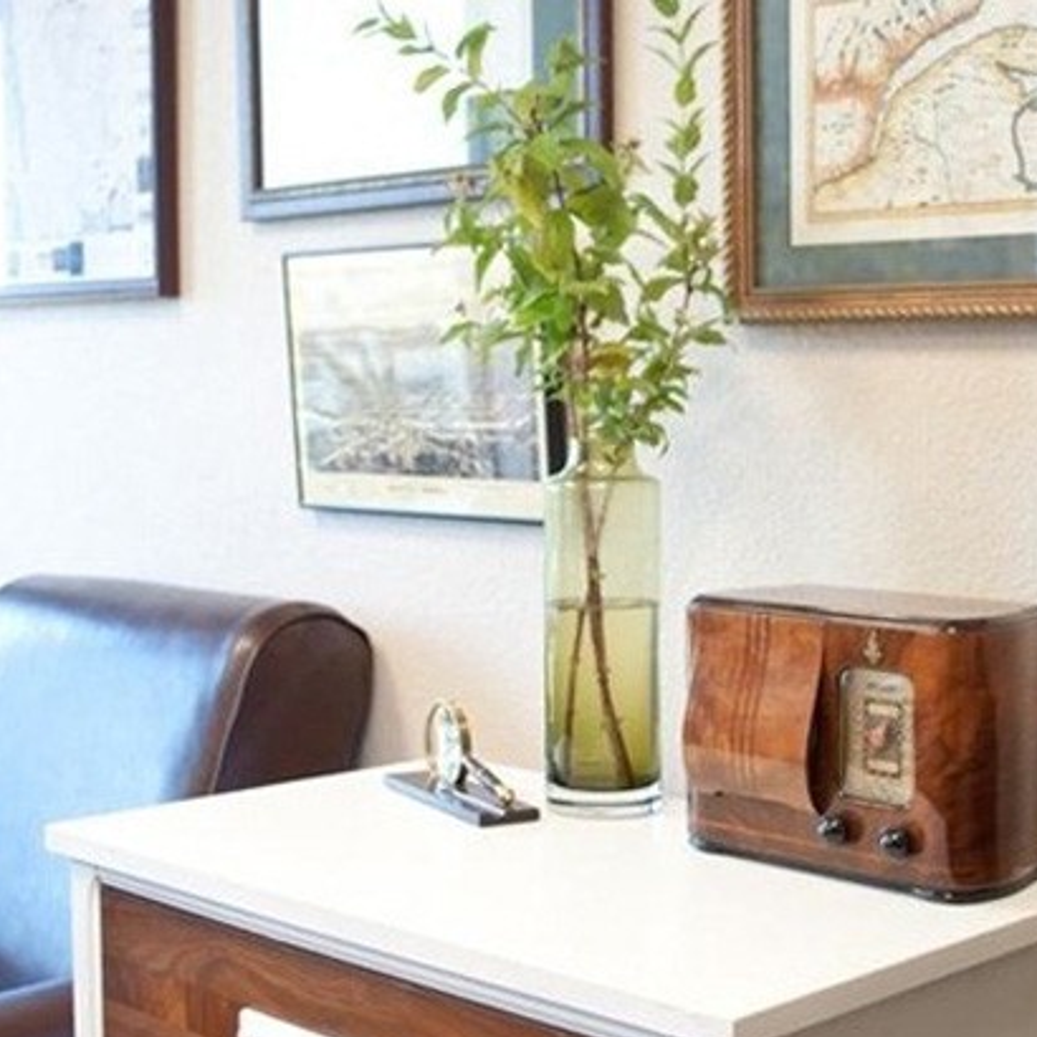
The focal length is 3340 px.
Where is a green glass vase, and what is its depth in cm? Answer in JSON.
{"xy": [603, 638], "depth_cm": 271.0}
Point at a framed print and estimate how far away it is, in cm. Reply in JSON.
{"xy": [405, 390], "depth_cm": 313.6}
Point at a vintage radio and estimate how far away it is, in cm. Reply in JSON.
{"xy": [873, 734], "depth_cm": 245.8}
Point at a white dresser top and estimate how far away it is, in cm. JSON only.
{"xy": [570, 906], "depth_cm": 242.6}
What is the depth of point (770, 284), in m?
2.739
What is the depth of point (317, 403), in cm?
323.2
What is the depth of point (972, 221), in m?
2.594
